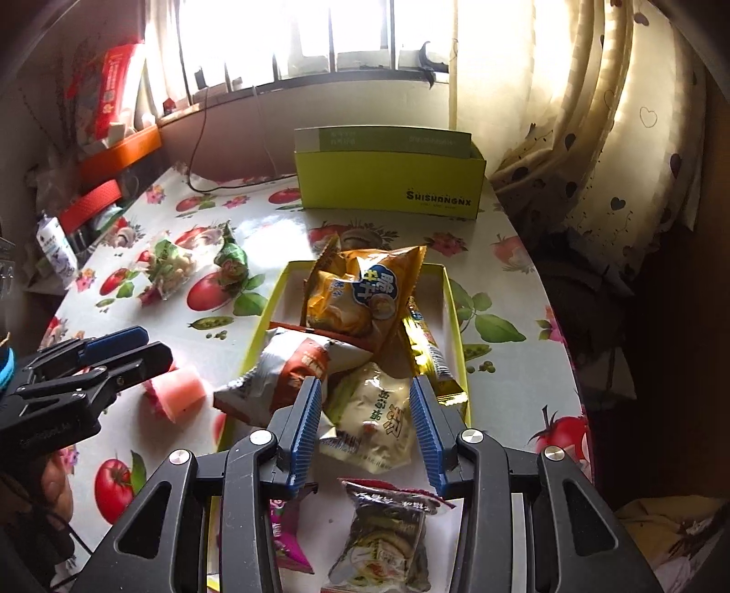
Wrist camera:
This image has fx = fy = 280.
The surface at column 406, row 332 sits 203 millimetres from the camera.
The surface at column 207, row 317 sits 270 millimetres from the camera.
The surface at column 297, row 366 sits 155 millimetres from the camera.
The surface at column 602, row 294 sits 454 millimetres from the camera.
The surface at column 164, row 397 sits 170 millimetres from the camera.
